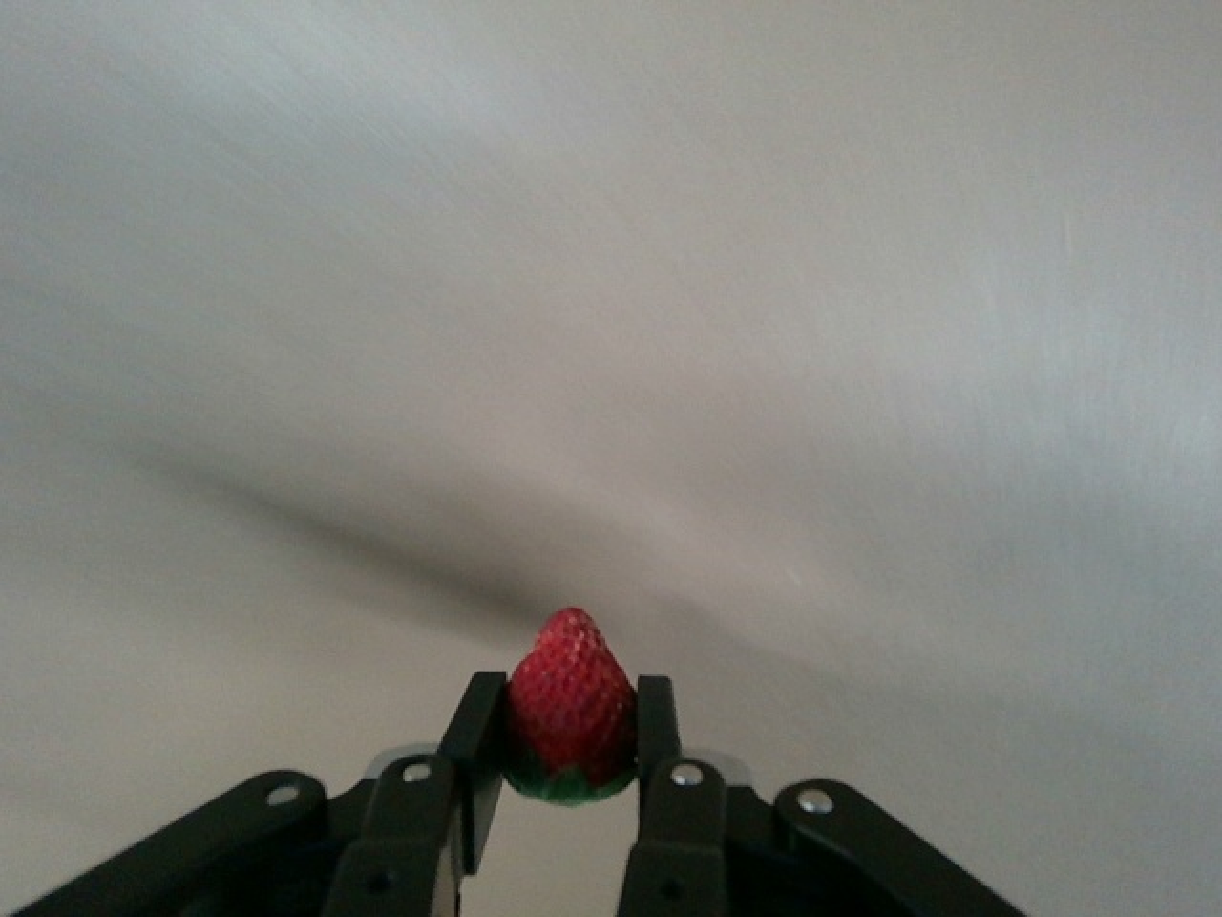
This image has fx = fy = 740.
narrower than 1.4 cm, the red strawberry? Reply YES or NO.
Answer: NO
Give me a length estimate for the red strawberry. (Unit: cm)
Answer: 4.0
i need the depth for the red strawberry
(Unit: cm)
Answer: 14.7
